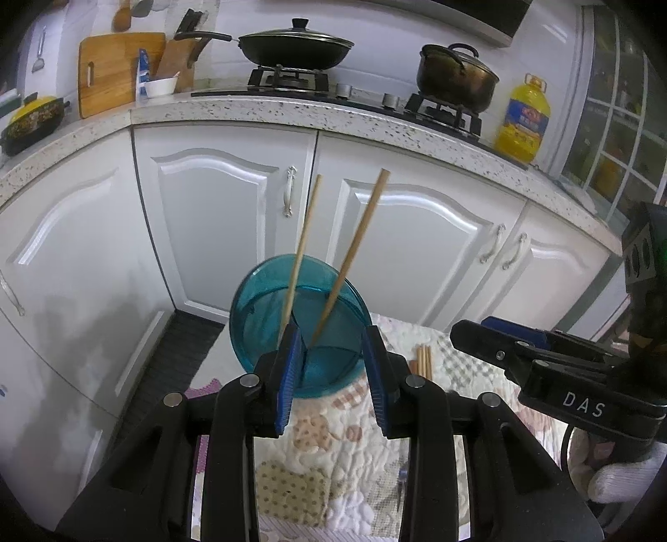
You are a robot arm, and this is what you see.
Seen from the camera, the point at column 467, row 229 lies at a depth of 476 mm.
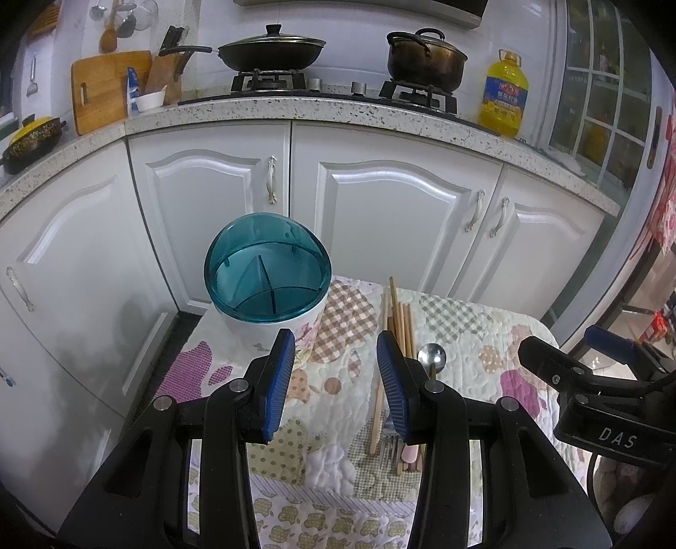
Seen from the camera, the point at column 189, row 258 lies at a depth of 682 mm.
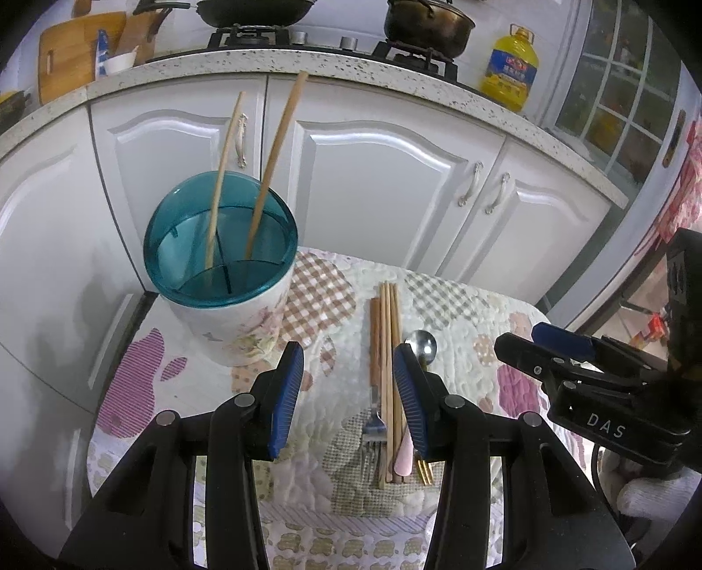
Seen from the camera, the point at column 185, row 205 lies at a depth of 193 mm.
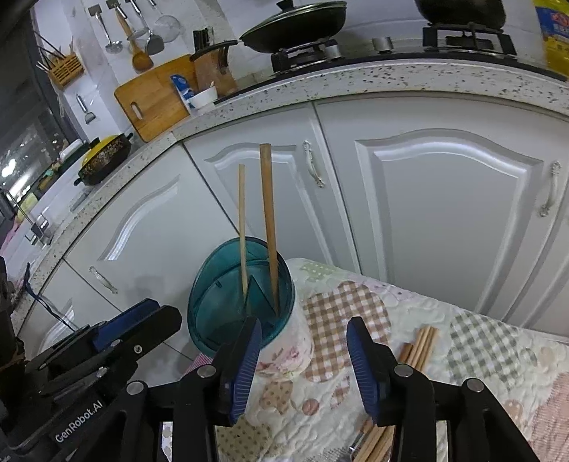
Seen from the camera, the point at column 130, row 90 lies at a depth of 698 mm.
